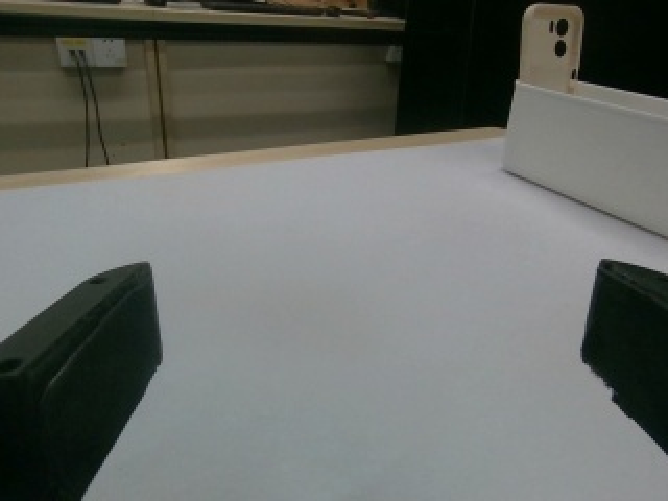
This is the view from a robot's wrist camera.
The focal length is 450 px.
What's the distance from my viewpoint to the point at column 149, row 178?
approx. 39.0 cm

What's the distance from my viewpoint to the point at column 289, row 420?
approx. 19.8 cm

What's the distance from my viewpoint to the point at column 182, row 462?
approx. 17.6 cm

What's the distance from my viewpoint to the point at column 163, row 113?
approx. 143.5 cm

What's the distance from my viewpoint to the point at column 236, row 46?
approx. 146.4 cm

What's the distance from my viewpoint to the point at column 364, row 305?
approx. 27.4 cm

